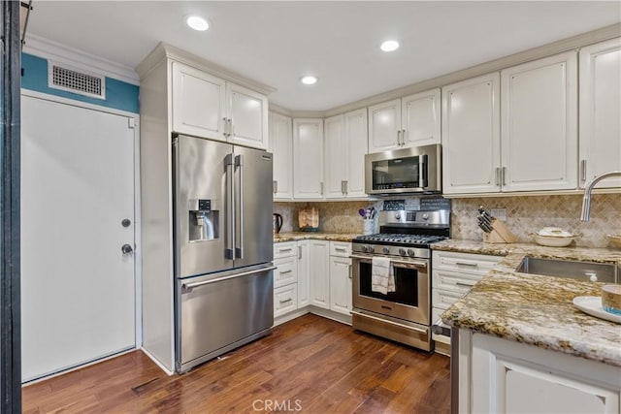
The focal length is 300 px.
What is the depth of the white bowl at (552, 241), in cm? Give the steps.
Edges: (533, 239), (574, 241)
True span: about 31.2 cm
Span in pixels = sqrt((574 - 533)^2 + (241 - 239)^2) = 41 px
Depth = focal length * true span / span in pixels = 300 * 31.2 / 41 = 228.3 cm
